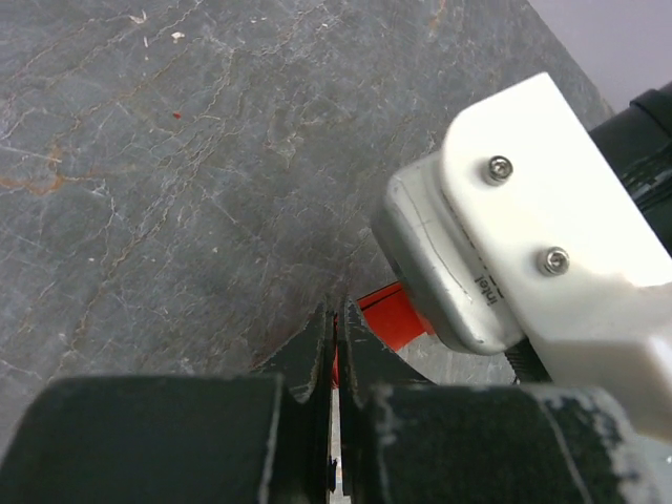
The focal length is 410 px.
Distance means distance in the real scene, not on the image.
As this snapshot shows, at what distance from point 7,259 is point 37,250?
1.2 cm

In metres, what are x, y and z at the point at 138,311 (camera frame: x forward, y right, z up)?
(0.212, -0.106, -0.030)

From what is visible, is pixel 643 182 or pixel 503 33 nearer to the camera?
pixel 643 182

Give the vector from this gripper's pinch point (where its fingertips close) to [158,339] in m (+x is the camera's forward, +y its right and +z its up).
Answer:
(0.062, -0.093, -0.025)

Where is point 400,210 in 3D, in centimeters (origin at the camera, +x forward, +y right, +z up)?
(8.2, 1.2, 0.8)

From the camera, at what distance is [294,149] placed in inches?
11.53

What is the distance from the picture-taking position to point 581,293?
0.075 meters

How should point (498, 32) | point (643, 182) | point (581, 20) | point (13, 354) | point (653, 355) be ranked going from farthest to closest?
point (581, 20), point (498, 32), point (13, 354), point (643, 182), point (653, 355)

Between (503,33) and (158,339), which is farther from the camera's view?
(503,33)

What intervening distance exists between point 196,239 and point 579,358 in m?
0.211

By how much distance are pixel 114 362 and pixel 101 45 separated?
7.54 inches

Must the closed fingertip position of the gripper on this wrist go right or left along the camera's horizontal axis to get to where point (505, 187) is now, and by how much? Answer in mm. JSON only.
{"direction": "right", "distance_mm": 33}

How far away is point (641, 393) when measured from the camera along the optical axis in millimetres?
65

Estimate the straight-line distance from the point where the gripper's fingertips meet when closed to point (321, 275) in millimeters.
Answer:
121

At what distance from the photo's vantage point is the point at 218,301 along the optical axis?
0.233 metres

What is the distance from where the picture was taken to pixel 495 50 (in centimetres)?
47.7

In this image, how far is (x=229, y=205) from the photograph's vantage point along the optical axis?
255 millimetres

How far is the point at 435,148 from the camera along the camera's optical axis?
0.366 meters

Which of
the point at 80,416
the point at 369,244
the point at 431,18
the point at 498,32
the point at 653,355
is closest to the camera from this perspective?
the point at 80,416

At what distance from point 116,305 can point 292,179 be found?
0.135 m

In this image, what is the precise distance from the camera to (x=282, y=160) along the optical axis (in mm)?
285

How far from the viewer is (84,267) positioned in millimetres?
207

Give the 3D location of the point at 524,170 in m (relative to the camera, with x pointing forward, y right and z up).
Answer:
(0.079, 0.035, 0.016)

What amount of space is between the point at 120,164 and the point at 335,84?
0.180 meters

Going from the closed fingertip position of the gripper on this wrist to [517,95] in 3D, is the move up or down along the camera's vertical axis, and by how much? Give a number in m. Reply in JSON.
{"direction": "up", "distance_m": 0.052}
